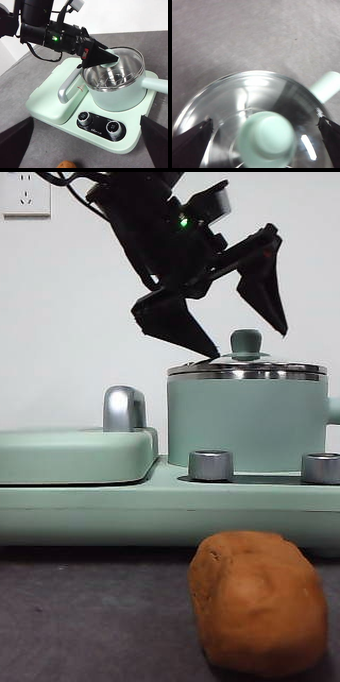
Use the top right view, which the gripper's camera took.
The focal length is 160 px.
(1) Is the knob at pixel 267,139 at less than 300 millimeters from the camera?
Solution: yes
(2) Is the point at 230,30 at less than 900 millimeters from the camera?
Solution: yes
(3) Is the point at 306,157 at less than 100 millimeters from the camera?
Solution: no
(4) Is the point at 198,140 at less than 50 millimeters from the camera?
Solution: no
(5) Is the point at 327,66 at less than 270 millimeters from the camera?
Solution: no
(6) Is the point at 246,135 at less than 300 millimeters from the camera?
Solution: yes
